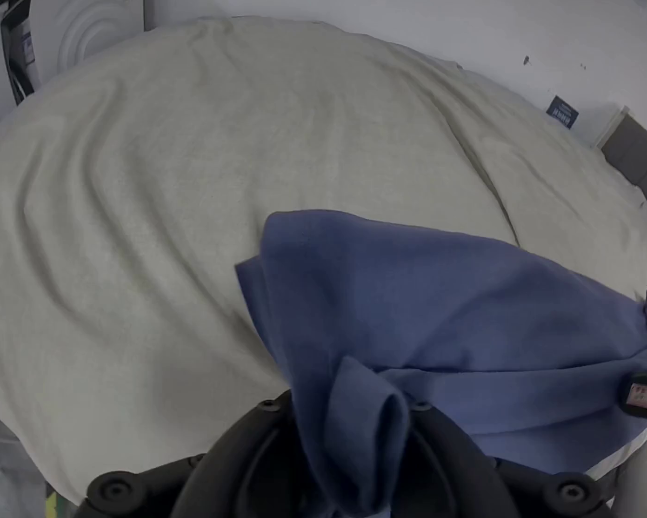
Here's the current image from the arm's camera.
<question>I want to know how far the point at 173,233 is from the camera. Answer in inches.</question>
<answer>5.4 in</answer>
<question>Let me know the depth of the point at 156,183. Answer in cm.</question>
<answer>15.5 cm</answer>
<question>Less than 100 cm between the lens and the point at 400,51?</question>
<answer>yes</answer>
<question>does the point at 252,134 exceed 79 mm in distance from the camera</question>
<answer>yes</answer>
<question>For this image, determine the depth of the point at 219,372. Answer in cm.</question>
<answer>10.5 cm</answer>
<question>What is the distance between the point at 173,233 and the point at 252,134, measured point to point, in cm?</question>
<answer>10.7 cm</answer>
